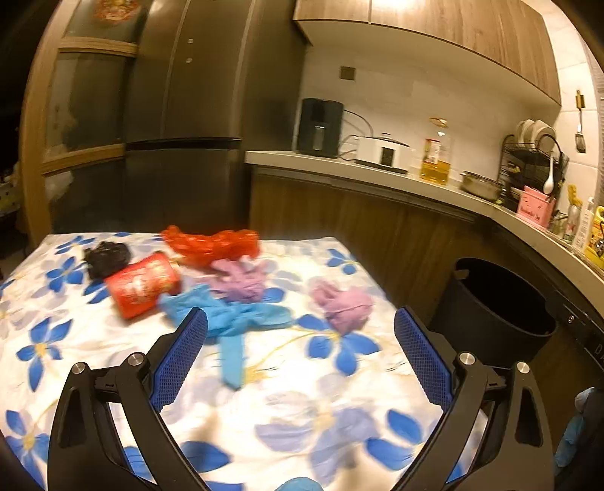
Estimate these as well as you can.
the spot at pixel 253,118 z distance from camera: 82.7 centimeters
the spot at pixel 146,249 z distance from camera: 35.9 centimeters
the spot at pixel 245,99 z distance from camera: 72.4 centimeters
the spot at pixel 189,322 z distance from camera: 9.4 centimeters
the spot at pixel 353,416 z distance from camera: 16.2 centimeters
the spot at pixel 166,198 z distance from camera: 89.7 centimeters
